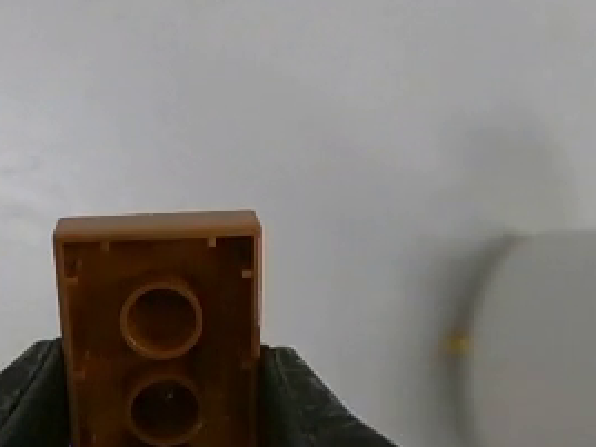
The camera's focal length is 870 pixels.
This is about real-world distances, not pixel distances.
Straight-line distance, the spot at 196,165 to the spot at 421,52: 172 millimetres.
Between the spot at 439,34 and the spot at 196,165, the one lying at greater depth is the spot at 439,34.
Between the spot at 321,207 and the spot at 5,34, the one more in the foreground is the spot at 5,34.
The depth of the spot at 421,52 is 481 millimetres.
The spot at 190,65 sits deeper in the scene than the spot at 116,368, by 222 millimetres.
